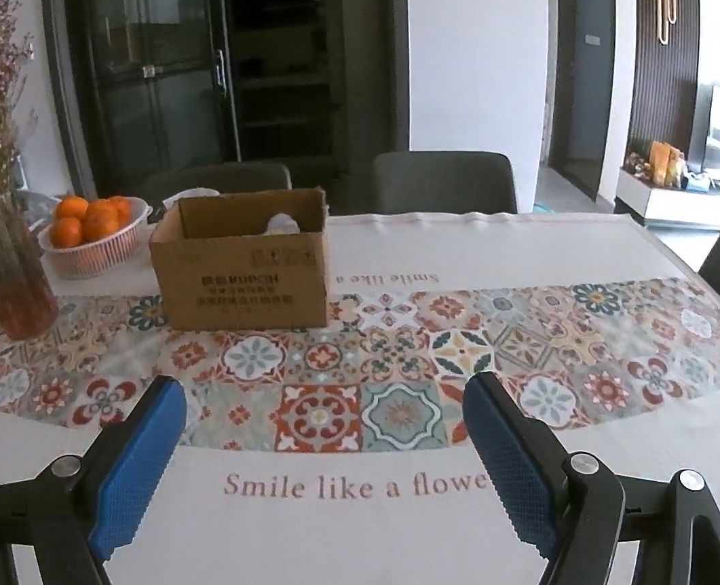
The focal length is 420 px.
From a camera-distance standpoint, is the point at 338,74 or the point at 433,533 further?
the point at 338,74

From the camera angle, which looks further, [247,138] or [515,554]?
[247,138]

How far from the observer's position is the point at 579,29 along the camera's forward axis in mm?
2788

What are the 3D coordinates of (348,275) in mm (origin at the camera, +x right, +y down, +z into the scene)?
(-19, -29, 706)

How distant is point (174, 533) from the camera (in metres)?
0.326

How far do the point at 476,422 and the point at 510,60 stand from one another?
1.741 meters

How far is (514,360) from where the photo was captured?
0.529 metres

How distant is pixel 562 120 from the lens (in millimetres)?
3377

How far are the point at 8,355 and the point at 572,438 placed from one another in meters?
0.826

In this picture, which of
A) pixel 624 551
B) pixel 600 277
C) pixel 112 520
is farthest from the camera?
pixel 600 277

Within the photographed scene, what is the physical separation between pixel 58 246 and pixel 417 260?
0.682 metres

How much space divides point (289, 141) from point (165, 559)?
183.5 centimetres

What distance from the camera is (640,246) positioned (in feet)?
2.600

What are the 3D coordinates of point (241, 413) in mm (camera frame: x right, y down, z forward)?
(-135, 143, 460)

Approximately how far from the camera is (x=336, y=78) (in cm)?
168.5

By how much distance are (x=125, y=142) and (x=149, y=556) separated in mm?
1890

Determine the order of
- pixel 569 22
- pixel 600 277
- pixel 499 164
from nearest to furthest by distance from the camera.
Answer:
pixel 600 277 → pixel 499 164 → pixel 569 22

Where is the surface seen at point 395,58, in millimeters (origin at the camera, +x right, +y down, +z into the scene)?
(157, -908, 1448)

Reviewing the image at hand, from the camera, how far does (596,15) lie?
2.341 m

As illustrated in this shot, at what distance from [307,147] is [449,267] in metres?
1.372

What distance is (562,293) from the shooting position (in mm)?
652

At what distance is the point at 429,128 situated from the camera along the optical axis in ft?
5.235

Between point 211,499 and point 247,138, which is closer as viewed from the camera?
point 211,499
